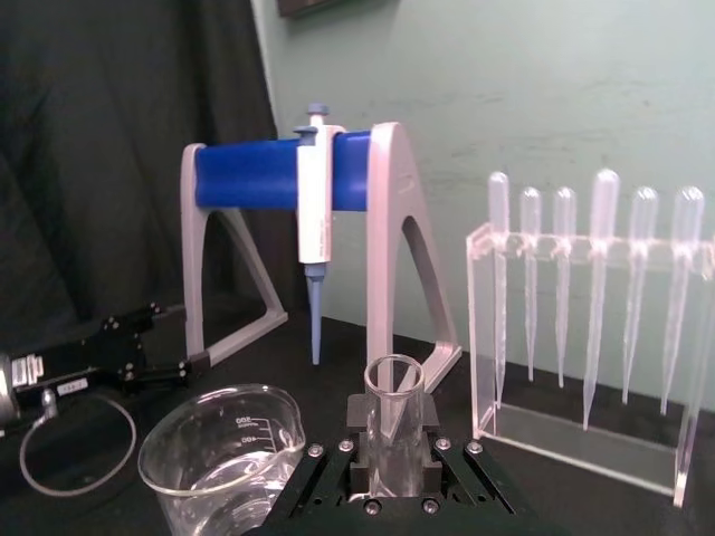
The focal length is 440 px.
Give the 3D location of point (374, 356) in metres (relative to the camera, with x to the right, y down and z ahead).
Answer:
(0.016, 0.079, 0.394)

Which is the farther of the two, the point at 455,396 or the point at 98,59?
the point at 98,59

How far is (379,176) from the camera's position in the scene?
36.3cm

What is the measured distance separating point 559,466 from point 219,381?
15.28 inches

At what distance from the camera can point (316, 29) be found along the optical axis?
0.85 m

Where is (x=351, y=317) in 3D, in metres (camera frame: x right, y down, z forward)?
(-0.013, 0.123, 1.113)

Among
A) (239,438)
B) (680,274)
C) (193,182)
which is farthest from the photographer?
(193,182)

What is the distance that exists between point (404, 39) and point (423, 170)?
226mm

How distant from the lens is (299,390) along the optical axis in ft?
1.69

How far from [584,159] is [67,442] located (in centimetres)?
75.8

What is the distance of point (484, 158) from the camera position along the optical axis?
0.74 m

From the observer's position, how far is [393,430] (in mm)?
132

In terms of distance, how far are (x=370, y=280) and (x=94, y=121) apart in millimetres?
649

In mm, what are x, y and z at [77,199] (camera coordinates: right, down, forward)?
(-486, -121, 759)

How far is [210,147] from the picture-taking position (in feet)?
1.69

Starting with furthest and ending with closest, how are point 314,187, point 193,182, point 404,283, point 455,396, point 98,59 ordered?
point 404,283
point 98,59
point 193,182
point 455,396
point 314,187

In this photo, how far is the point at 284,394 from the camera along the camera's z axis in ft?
0.97

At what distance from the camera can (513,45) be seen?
0.65 meters

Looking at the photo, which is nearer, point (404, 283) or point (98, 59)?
point (98, 59)

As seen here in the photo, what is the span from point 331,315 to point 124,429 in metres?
0.71

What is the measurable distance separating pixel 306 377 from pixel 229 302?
1.018ft

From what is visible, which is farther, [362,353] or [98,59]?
[98,59]

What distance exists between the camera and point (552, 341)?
2.613 ft
